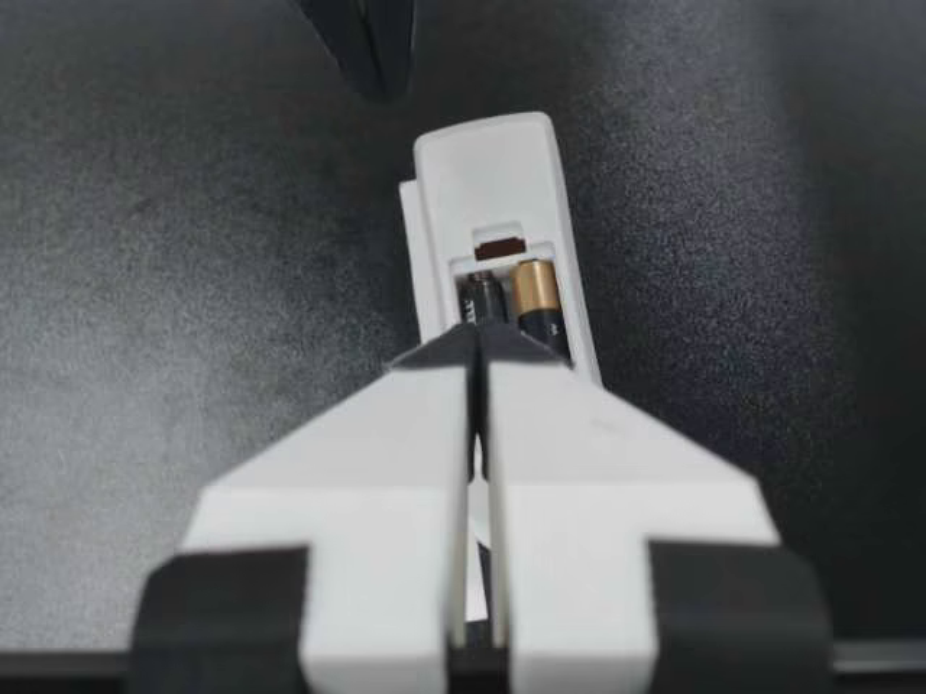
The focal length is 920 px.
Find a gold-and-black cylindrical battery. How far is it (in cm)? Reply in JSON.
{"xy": [536, 292], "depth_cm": 27.5}
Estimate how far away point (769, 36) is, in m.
0.32
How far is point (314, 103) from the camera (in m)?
0.34
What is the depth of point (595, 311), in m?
0.30
